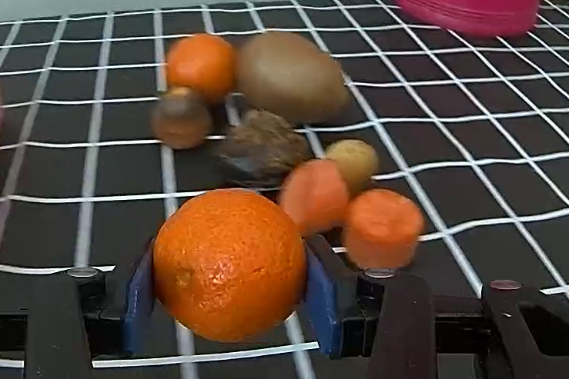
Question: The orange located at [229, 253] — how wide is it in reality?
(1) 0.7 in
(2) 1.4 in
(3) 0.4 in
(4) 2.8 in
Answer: (2) 1.4 in

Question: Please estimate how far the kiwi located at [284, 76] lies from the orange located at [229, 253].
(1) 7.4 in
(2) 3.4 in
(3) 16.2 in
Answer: (1) 7.4 in

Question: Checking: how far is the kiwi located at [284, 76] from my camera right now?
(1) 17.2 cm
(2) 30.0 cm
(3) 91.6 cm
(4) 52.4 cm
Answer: (2) 30.0 cm

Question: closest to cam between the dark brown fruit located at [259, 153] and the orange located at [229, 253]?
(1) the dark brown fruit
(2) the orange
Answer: (2) the orange

